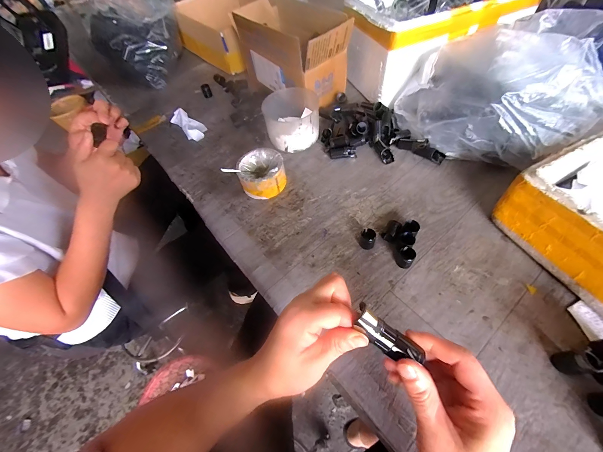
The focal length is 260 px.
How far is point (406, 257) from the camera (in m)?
0.367
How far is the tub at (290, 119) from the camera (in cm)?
55.0
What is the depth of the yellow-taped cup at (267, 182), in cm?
48.4
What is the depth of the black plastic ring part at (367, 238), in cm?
39.9
